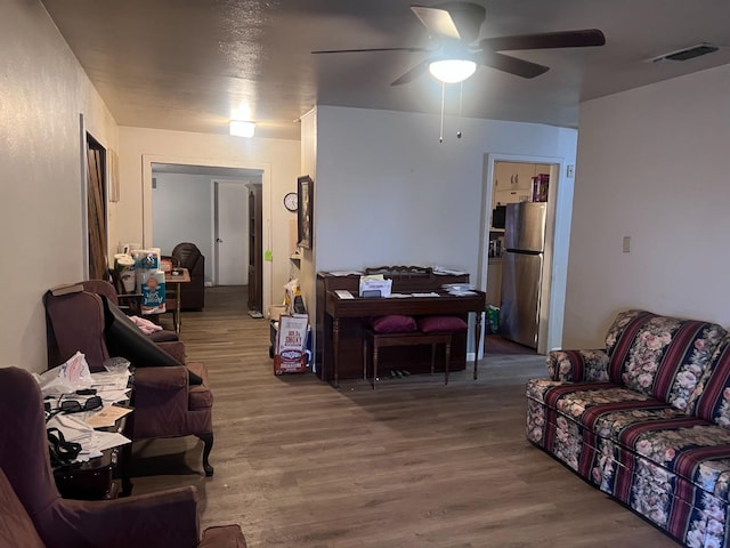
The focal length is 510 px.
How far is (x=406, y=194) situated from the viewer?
15.4 feet

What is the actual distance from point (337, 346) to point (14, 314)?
2.49 metres

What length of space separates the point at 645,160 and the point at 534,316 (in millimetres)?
2364

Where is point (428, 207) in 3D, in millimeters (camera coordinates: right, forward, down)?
(597, 4789, -629)

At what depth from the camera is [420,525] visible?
238cm

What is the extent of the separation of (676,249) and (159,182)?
28.5 feet

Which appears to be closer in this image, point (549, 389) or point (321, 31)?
point (321, 31)

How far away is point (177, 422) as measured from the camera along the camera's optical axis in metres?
2.70

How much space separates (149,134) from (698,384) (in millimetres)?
5759

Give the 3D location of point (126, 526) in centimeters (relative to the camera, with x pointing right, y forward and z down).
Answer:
(-68, 145, 72)

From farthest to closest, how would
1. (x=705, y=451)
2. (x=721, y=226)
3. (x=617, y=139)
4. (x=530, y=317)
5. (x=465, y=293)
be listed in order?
1. (x=530, y=317)
2. (x=465, y=293)
3. (x=617, y=139)
4. (x=721, y=226)
5. (x=705, y=451)

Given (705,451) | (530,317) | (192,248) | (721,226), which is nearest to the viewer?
(705,451)

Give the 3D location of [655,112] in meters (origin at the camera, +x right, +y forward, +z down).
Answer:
(1.96, 3.43, -1.09)

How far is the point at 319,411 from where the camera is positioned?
147 inches

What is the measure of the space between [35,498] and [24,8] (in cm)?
195

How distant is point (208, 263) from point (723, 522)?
364 inches

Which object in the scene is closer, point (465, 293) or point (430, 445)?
point (430, 445)

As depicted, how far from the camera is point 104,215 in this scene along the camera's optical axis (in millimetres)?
4352

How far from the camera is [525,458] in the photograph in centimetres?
306

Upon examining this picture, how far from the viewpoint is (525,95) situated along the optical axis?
3805 millimetres

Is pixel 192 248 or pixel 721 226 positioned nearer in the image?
pixel 721 226

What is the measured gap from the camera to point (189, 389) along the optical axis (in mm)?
2777

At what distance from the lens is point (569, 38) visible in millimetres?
2055
